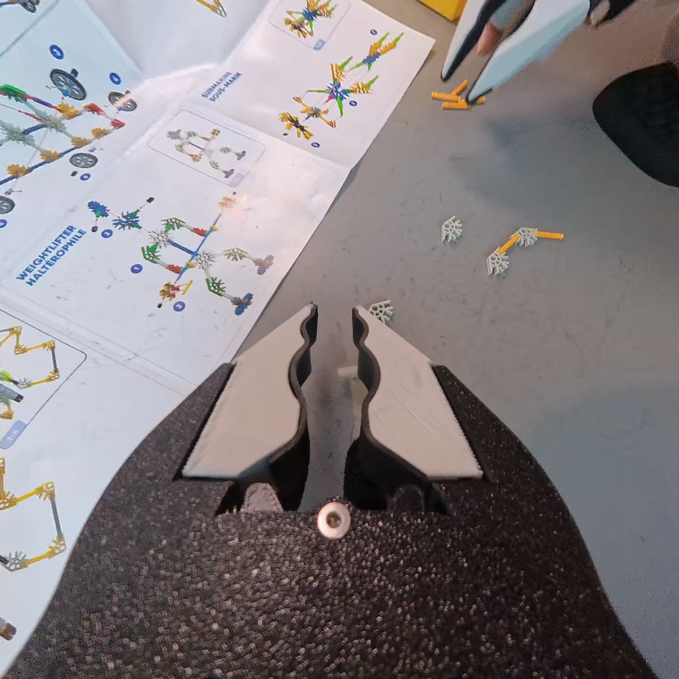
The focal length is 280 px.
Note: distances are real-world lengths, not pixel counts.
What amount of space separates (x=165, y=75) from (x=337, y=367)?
272 mm

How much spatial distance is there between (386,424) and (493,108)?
32.1cm

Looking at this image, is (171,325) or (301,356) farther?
(171,325)

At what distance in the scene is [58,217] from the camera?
0.600 ft

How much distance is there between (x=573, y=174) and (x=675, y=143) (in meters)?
0.08

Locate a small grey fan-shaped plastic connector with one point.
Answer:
(382, 311)

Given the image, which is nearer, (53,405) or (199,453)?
(199,453)

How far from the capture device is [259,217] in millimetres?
199

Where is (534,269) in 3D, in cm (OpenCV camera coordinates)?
(14.2, -5.1, 20.7)

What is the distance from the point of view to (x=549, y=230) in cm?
21.9

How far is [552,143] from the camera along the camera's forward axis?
250 millimetres

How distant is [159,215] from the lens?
19.1cm

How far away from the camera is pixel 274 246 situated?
19.3 cm

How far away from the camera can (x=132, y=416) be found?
5.99 inches

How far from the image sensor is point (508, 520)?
0.06 meters

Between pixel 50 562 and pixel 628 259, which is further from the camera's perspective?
pixel 628 259

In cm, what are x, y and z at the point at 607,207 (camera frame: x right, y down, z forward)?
(21.8, -10.7, 23.2)

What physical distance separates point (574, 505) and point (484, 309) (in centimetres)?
12.2
